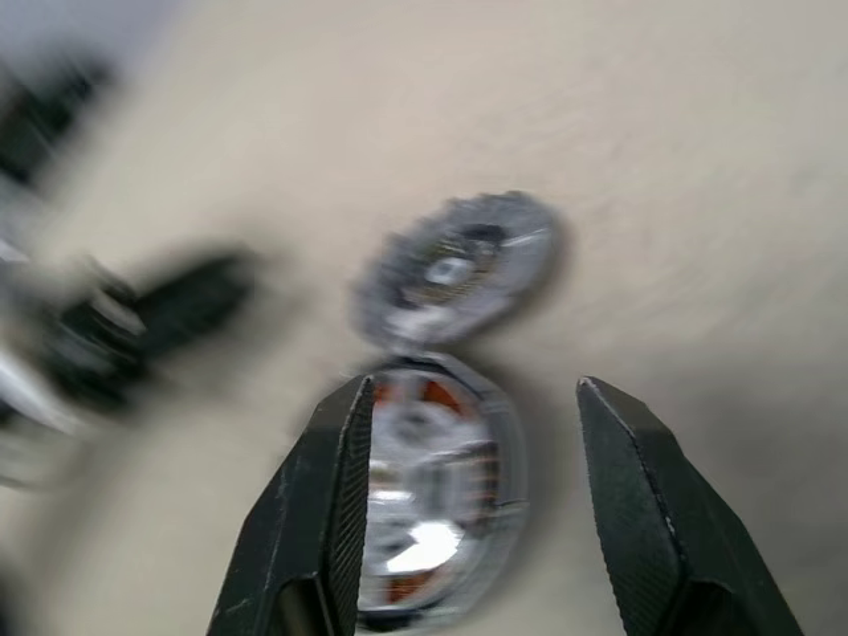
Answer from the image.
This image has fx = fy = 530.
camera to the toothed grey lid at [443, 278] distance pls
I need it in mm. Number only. 191
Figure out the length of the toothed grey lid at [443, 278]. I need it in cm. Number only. 8.4
